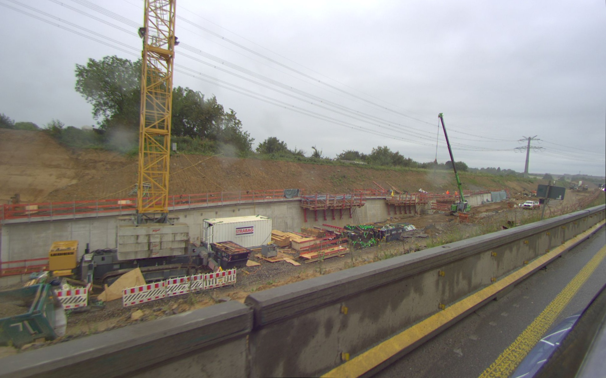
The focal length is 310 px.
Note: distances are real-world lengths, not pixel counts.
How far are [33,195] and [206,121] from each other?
2748 centimetres

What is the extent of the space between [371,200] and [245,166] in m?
21.8

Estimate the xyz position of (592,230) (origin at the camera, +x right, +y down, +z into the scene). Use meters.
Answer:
(8.80, 1.30, 9.38)

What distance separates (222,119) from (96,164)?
21773 millimetres

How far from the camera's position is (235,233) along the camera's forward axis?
92.3ft

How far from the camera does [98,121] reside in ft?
168

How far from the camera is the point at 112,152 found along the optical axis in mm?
45127

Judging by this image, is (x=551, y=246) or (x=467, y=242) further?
(x=467, y=242)

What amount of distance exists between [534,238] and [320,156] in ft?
217

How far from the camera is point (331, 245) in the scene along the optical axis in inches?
1246

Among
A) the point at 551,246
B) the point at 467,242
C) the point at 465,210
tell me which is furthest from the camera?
the point at 465,210

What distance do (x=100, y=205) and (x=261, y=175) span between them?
73.6 ft

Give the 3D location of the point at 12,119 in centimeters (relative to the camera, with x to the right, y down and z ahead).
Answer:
(-5801, -1293, 6345)

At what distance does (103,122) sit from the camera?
51308 mm

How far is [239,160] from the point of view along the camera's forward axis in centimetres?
4818

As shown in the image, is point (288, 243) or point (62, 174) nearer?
point (288, 243)

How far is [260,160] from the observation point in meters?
51.1

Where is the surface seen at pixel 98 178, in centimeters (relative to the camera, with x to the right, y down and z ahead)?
(-2148, -70, 3363)

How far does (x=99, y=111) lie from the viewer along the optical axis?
152ft

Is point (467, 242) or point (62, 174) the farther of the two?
point (62, 174)

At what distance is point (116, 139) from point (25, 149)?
11386 millimetres

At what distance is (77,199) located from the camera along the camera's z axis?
29.9 meters

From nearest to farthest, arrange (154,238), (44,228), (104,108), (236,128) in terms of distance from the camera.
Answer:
(154,238)
(44,228)
(104,108)
(236,128)
